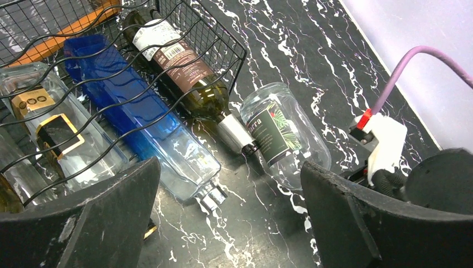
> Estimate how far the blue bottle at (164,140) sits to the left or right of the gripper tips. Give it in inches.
left by 3.4
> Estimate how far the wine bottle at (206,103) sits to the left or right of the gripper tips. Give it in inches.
left by 1.5
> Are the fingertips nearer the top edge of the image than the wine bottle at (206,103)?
no
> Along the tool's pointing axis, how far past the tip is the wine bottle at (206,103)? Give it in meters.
0.190
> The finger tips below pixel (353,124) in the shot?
yes
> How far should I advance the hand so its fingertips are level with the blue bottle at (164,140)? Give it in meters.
0.117
